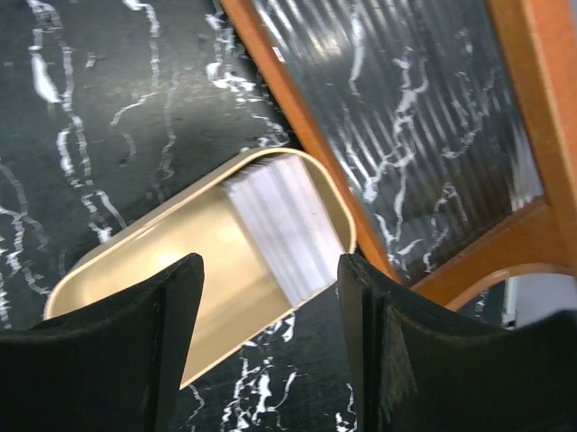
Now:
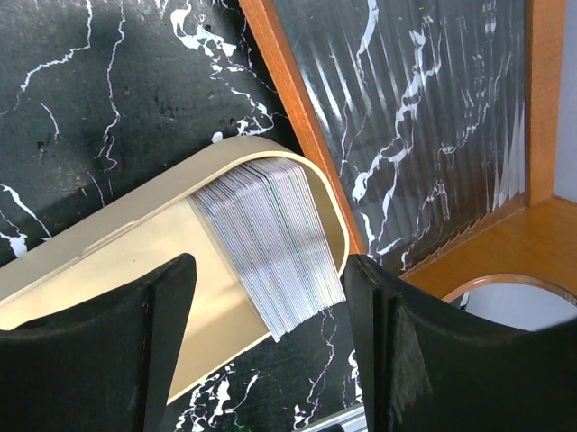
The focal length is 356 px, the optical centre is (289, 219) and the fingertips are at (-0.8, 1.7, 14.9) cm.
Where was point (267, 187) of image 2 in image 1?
[272, 170]
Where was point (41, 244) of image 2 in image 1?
[118, 232]
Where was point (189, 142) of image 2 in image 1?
[224, 156]
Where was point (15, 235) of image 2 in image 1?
[104, 228]
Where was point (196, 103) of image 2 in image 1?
[227, 126]
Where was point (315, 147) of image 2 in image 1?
[318, 149]
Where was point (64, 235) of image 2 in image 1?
[133, 225]
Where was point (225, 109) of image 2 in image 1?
[249, 129]
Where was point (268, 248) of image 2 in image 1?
[279, 221]
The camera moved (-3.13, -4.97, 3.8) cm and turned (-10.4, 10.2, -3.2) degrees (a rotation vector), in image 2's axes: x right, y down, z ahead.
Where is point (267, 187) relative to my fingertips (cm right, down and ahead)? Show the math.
Same point in image 1: (272, 170)
Lens distortion: small
With the camera's turn undone = (272, 170) rotated by (10.4, -10.2, 3.2) degrees = (210, 97)
Disparity in y = 97 - 187 = -90 px
Pixels from centre = 97 - 219 = -122 px
Depth = (focal length * move down - pixels from centre * move ahead) / disparity = (356 * (-4.97) - (-122) * 3.8) / (-90) = (-1769.32 - (-463.6)) / (-90) = -1305.72 / (-90) = 14.5 cm
Right of the camera = (x - centre x) * depth / focal length = (267 - 289) * 14.5 / 356 = -0.9 cm
Down from the camera = (y - centre y) * depth / focal length = (187 - 219) * 14.5 / 356 = -1.3 cm
From the fingertips = (right, down, depth) - fingertips = (-0.9, -1.3, 14.5) - (-0.8, 1.7, 14.9) = (-0.1, -3.0, -0.4) cm
Would the fingertips close on that exact spot? no
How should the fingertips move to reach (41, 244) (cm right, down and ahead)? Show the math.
Same point in image 1: (118, 232)
Lens distortion: small
With the camera's turn undone = (118, 232) rotated by (10.4, -10.2, 3.2) degrees = (30, 152)
Disparity in y = 152 - 244 = -92 px
Pixels from centre = 152 - 219 = -67 px
Depth = (focal length * move down - pixels from centre * move ahead) / disparity = (356 * (-4.97) - (-67) * 3.8) / (-92) = (-1769.32 - (-254.6)) / (-92) = -1514.72 / (-92) = 16.5 cm
Right of the camera = (x - centre x) * depth / focal length = (41 - 289) * 16.5 / 356 = -11.5 cm
Down from the camera = (y - centre y) * depth / focal length = (244 - 219) * 16.5 / 356 = 1.2 cm
From the fingertips = (right, down, depth) - fingertips = (-11.5, 1.2, 16.5) - (-0.8, 1.7, 14.9) = (-10.7, -0.5, 1.6) cm
Would the fingertips close on that exact spot? no
